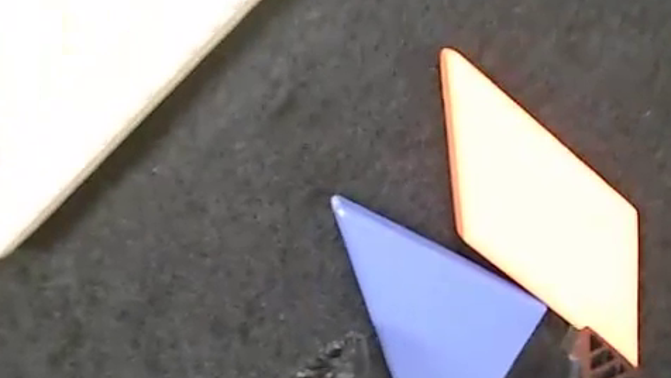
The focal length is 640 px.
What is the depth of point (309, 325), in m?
0.131
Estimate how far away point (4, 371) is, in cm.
12.7
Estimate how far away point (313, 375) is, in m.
0.113
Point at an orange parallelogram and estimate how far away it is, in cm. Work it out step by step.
Position in the image: (536, 212)
Endpoints: (490, 263), (581, 159)
Apparent size = √((581 − 490)² + (263 − 159)²) = 138 px
True size ≈ 2.7 cm
Distance = focal length × true size / apparent size = 640 × 2.7 / 138 = 12.5 cm
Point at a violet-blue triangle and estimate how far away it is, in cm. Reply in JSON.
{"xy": [444, 315], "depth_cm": 12.6}
